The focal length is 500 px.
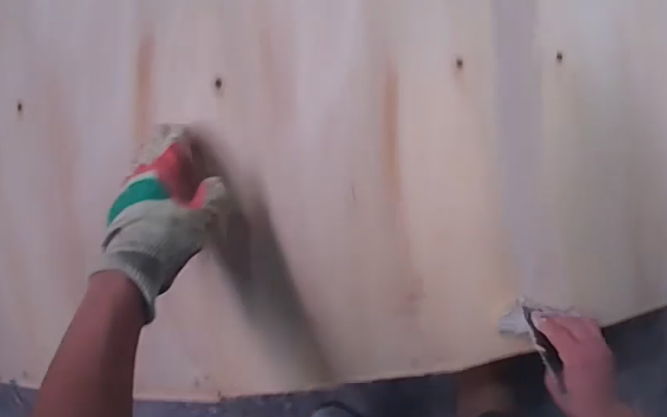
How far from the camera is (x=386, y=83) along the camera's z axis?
0.548 m

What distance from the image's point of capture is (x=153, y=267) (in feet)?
1.337

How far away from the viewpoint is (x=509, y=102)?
0.551 m

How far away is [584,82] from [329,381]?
0.502m

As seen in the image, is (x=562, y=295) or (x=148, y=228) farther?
(x=562, y=295)

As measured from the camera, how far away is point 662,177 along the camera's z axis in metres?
0.570

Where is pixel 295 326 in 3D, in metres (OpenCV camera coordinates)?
(-0.052, 0.143, 0.600)

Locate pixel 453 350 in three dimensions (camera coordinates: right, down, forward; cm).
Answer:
(14.0, 18.2, 60.2)

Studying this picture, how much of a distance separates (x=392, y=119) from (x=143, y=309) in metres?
0.340

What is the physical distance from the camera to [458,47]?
1.787 feet

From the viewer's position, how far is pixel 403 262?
22.97 inches

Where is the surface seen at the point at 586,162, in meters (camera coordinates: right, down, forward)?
(0.315, -0.053, 0.563)

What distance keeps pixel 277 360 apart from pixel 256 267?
0.403 ft

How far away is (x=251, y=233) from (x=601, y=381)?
1.412ft

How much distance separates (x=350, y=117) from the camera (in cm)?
55.4

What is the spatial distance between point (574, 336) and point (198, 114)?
49.0 centimetres

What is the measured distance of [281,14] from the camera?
537 mm

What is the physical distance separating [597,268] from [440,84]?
31.8 cm

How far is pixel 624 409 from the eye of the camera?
0.486m
